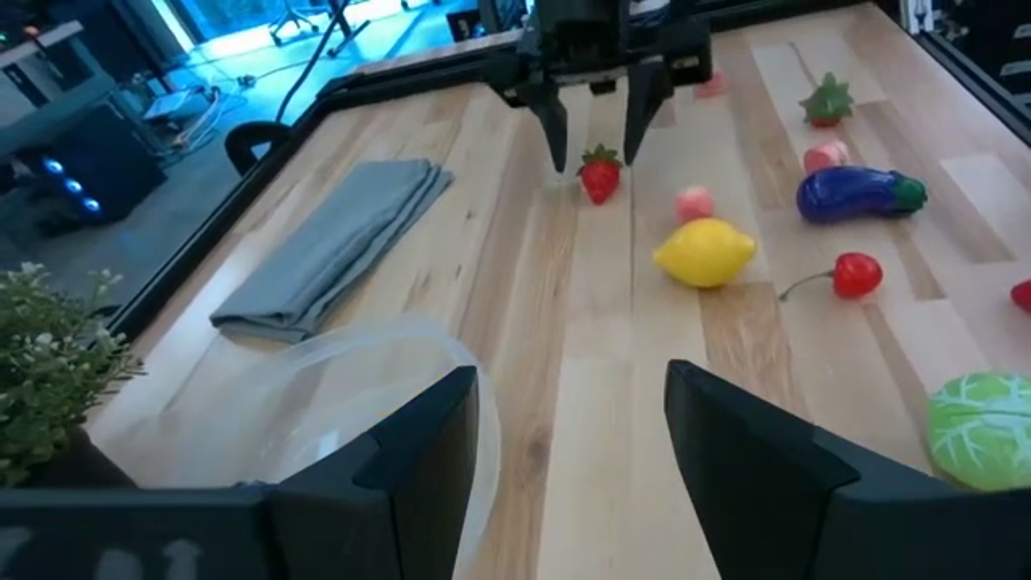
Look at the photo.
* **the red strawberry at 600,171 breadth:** 3.6 centimeters.
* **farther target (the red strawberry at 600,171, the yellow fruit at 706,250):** The red strawberry.
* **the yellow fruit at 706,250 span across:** 4.6 centimeters.
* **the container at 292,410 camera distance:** 36.3 centimeters.
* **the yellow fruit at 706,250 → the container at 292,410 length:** 29.8 centimeters.
